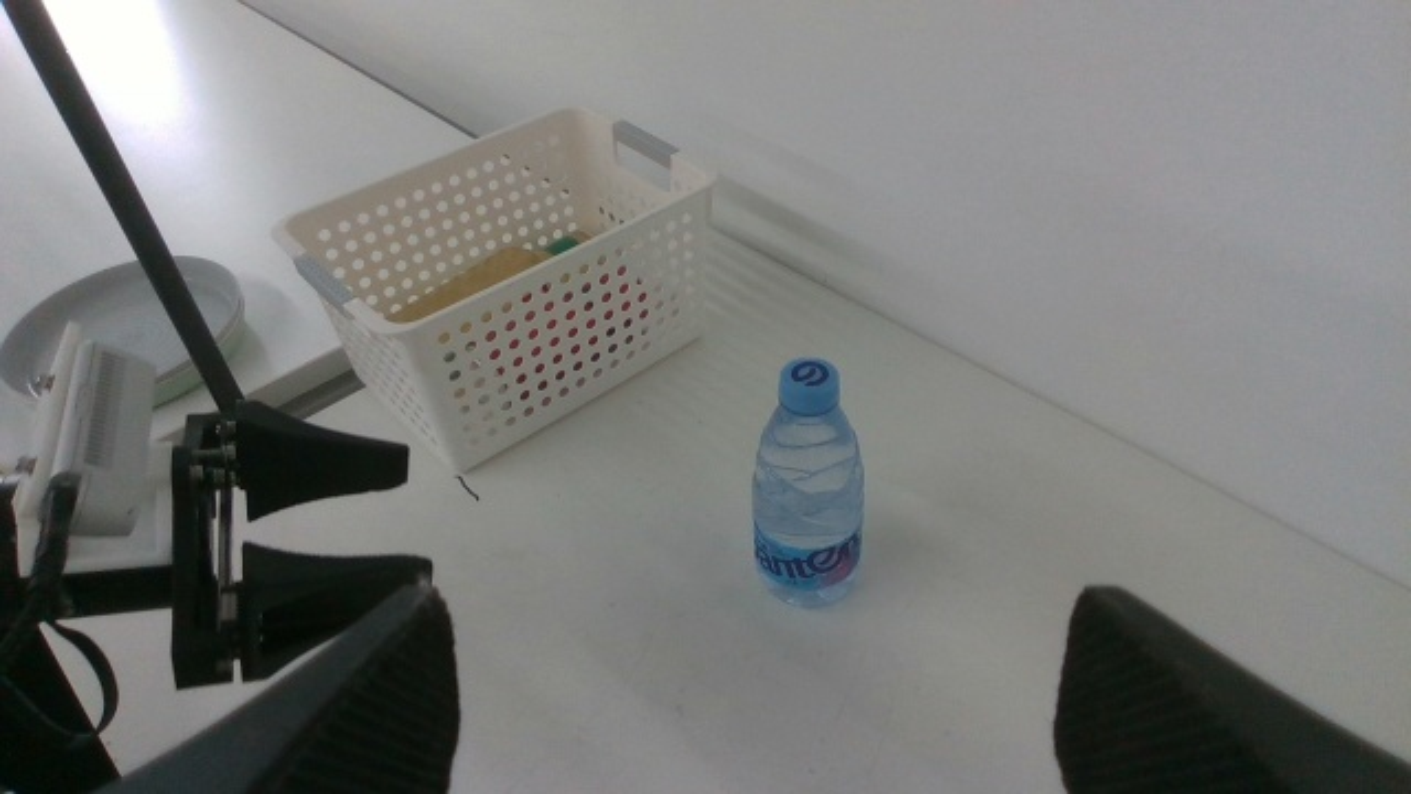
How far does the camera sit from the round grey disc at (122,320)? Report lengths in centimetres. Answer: 79.8 centimetres
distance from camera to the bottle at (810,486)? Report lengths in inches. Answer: 20.8 inches
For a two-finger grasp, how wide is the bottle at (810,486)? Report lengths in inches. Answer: 2.4 inches
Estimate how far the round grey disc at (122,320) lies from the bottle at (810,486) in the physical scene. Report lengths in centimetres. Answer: 59.5 centimetres
